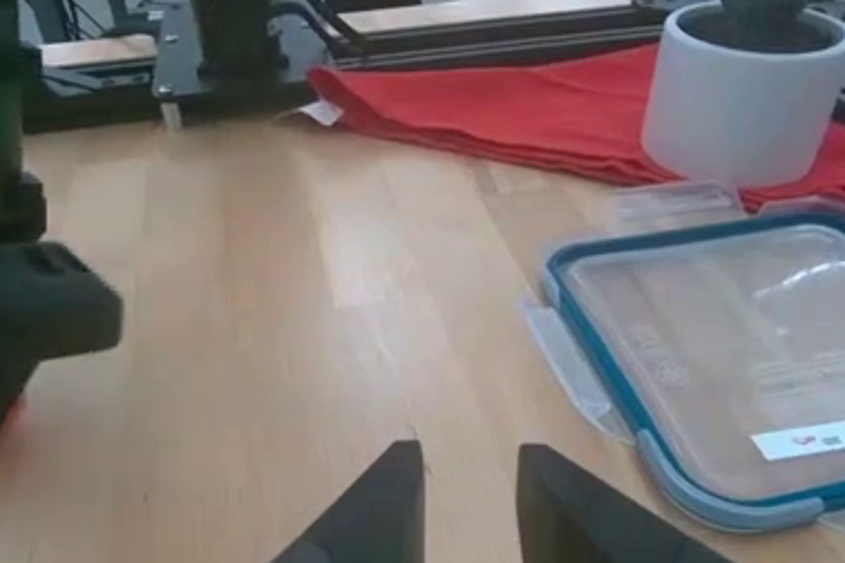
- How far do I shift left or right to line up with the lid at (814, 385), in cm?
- Approximately 15.2 cm right.
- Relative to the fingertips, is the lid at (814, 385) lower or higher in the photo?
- In the photo, the lid at (814, 385) appears higher than the fingertips.
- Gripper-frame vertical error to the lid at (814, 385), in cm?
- Move the gripper 5.2 cm down.
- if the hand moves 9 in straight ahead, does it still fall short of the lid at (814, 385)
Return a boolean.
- false
